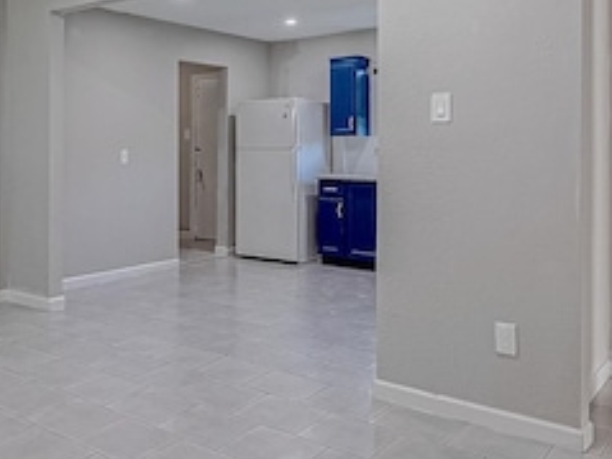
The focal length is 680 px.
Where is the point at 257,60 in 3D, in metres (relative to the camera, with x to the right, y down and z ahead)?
(-0.62, -2.03, 8.05)

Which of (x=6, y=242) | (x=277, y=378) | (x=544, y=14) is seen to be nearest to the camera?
(x=544, y=14)

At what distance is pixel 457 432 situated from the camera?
131 inches

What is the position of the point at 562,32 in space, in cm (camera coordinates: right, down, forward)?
(101, -83, 308)

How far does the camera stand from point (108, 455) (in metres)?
2.76

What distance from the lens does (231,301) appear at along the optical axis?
18.4ft

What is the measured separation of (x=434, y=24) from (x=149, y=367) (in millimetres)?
2332

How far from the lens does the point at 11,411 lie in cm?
309

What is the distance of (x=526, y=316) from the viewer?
10.7 feet

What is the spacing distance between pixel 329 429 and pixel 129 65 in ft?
13.6

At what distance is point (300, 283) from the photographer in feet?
21.2

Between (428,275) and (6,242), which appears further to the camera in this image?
(6,242)

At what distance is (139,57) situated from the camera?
6.25 metres

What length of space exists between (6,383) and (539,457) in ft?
8.09

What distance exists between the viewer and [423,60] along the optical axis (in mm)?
3367

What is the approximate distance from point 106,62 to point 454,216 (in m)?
3.79

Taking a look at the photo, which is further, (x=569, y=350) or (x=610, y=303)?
(x=610, y=303)

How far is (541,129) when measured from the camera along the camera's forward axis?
3.16 m

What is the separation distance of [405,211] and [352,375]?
1028 mm

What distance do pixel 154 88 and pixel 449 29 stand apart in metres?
3.85

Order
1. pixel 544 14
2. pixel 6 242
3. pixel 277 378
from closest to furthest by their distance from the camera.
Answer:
pixel 544 14 < pixel 277 378 < pixel 6 242

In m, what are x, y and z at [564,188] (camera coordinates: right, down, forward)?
(1.01, -0.19, 3.14)
